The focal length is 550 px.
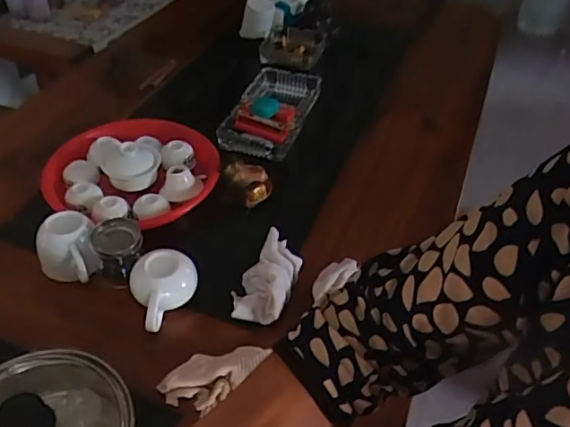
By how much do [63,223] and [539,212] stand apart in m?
0.558

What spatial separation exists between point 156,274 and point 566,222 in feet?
1.554

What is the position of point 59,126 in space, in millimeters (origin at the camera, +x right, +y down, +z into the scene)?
(-401, -155, 982)

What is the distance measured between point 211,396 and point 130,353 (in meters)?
0.111

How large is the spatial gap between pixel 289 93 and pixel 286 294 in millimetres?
508

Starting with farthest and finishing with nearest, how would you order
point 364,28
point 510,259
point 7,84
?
point 7,84
point 364,28
point 510,259

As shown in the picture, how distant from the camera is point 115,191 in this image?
0.797 metres

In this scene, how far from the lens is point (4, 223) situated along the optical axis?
0.760 m

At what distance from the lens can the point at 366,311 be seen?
0.353 meters

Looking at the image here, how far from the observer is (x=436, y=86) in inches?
43.81

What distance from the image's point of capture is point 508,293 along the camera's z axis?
0.286 meters

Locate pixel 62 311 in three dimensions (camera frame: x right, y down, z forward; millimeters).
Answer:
(-264, 116, 655)

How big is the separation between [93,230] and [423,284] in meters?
0.477

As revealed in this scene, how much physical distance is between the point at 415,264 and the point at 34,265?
529mm

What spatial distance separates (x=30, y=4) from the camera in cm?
153.8

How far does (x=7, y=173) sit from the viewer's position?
81.3 centimetres

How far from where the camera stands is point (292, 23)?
3.981ft

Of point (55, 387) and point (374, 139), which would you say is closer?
point (55, 387)

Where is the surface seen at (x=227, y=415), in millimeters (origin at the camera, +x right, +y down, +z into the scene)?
(-34, 118, 322)

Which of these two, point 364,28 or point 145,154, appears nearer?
point 145,154

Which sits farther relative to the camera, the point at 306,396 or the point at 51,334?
the point at 51,334

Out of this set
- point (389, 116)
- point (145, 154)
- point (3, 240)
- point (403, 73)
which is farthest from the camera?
point (403, 73)

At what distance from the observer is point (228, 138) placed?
0.914 meters
